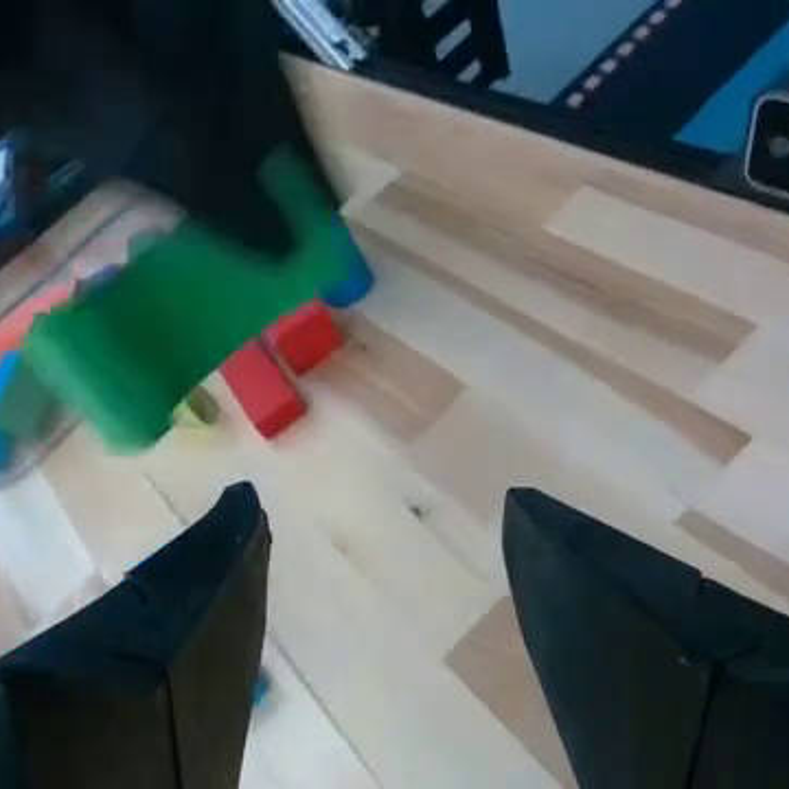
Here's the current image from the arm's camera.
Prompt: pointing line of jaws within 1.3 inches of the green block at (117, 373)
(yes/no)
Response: No.

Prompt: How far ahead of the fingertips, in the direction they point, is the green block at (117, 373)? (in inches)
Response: 1.5

